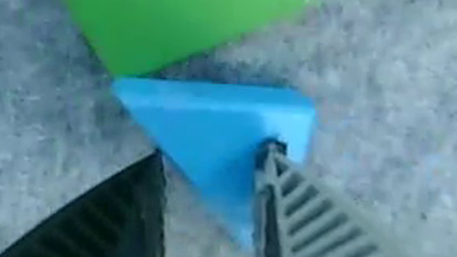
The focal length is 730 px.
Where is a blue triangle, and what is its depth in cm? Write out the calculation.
Location: (218, 128)
Opposite edges: (178, 167), (273, 87)
Size in pixels = √((273 − 178)² + (167 − 87)²) = 124 px
Actual size ≈ 2.1 cm
Distance = focal length × actual size ÷ size in pixels = 730 × 2.1 ÷ 124 = 12.4 cm
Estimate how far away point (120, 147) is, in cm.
13.3
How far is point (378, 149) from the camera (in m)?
0.130
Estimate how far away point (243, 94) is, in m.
0.121
